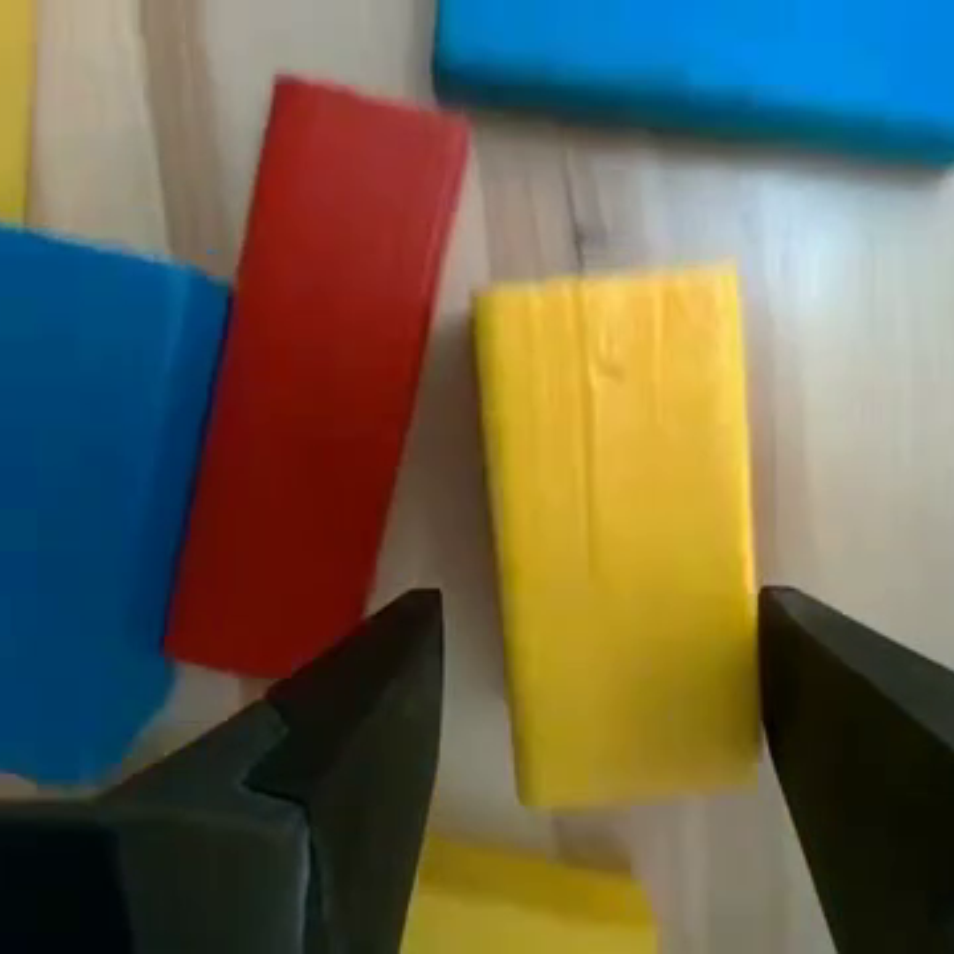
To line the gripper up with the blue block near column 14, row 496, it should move 0.065 metres to the left and 0.022 metres up.
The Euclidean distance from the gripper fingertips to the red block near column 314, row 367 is 0.048 metres.
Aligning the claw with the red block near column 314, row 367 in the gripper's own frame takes 0.035 metres to the left and 0.032 metres up.
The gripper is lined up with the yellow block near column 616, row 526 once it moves 0.001 metres to the right and 0.018 metres up.
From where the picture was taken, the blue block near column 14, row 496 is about 0.093 metres away.
